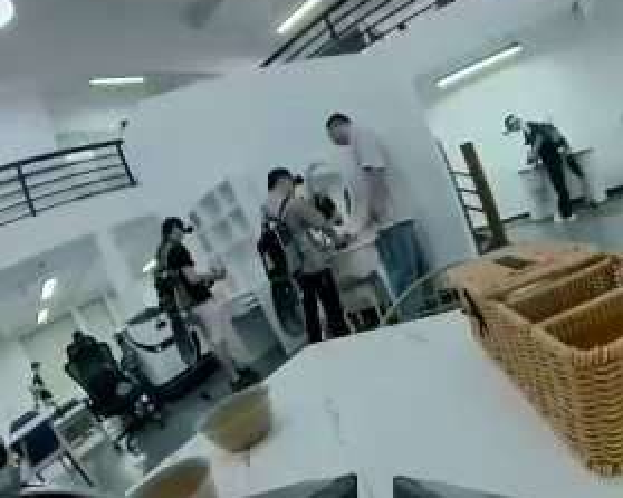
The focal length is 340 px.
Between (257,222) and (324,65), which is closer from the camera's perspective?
(324,65)

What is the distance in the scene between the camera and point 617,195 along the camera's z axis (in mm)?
3317

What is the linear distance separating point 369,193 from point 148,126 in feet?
11.243

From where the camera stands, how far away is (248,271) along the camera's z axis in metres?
3.693

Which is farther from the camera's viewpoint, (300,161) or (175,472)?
(300,161)

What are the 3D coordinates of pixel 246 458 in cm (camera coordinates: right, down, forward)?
(-8.9, 25.4, 36.8)

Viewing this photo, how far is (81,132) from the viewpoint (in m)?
6.192

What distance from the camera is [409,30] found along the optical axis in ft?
11.917

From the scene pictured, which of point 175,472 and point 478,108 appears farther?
point 478,108

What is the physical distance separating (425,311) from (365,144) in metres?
1.340

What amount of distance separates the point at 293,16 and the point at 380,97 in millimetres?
5866

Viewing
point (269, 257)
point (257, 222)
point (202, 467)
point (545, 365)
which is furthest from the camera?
point (257, 222)

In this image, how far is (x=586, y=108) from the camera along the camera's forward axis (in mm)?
3451

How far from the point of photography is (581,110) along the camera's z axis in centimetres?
349.2

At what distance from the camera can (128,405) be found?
285.2 cm

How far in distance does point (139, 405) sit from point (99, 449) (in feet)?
2.256

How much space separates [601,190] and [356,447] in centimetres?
487.1

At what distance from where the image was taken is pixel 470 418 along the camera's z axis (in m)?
0.251

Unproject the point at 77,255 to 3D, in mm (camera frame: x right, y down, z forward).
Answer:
(-3519, -15, 4752)

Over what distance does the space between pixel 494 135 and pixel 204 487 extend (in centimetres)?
516.4

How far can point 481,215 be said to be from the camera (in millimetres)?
3923

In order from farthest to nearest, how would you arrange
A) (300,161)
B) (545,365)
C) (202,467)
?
(300,161)
(202,467)
(545,365)

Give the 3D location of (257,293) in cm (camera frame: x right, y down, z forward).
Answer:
(-52.2, 42.1, 326.4)
